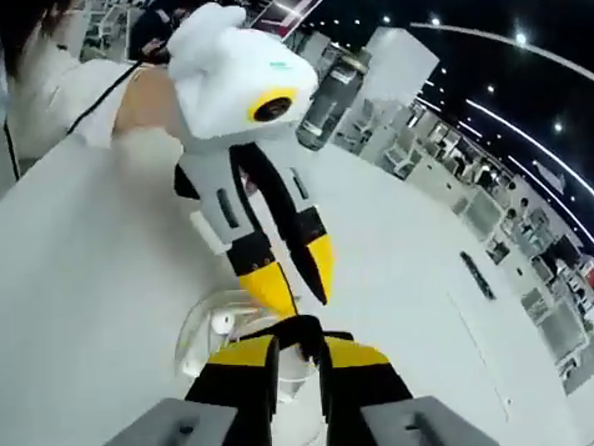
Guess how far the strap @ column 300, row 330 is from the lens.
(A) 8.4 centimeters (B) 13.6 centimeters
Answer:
B
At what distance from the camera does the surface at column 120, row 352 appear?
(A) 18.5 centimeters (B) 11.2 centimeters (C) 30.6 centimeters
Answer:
B
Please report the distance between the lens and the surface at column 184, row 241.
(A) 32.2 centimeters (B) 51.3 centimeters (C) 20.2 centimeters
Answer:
C
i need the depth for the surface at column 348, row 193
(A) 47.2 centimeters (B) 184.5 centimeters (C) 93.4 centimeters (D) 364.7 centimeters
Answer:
A
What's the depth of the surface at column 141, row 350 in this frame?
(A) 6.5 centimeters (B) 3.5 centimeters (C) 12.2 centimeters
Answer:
C
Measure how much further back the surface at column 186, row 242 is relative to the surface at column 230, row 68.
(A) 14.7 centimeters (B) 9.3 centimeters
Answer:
B
